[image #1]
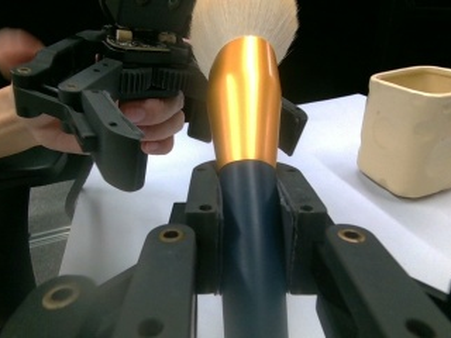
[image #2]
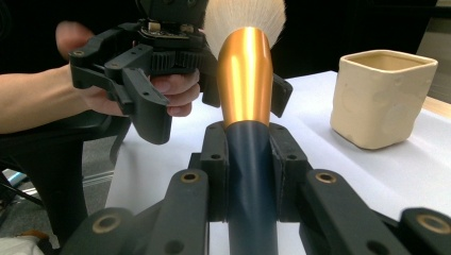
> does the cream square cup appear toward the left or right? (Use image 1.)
right
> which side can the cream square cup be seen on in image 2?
right
